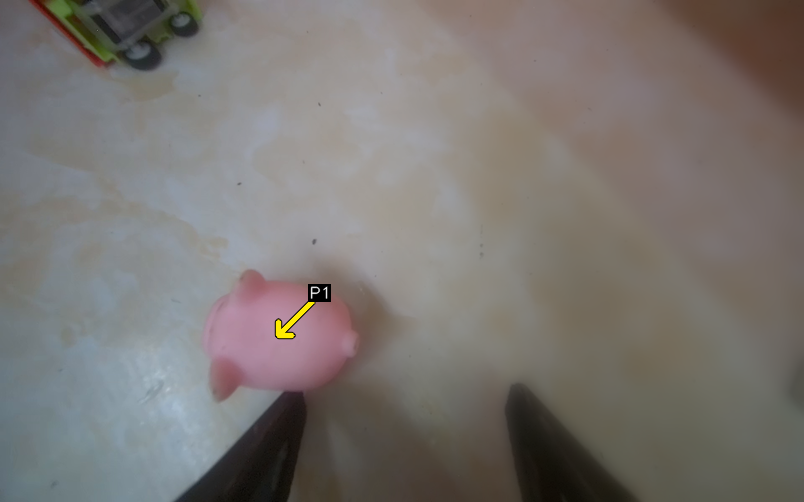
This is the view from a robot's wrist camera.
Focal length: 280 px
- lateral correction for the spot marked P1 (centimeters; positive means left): 3.5
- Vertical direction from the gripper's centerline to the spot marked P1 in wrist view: up
